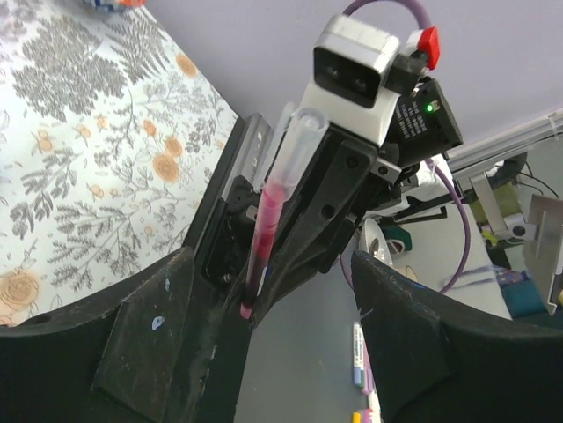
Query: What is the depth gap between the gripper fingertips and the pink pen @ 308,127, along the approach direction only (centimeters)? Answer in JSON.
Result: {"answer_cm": 0.8}
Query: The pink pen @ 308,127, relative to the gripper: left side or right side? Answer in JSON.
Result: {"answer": "right"}
